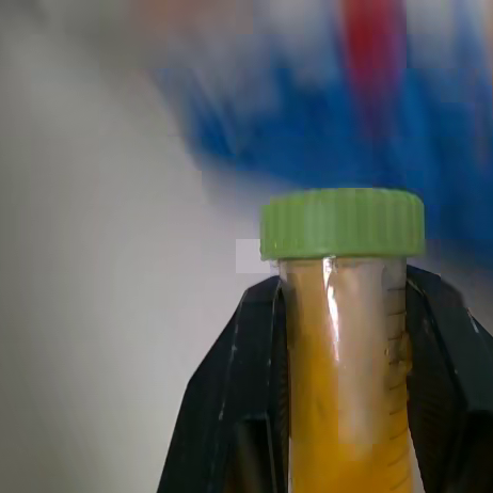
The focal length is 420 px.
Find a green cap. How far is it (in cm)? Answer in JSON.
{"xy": [329, 221], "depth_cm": 7.7}
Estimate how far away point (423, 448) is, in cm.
7.5
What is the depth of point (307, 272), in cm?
8.0
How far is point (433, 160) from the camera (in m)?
0.18
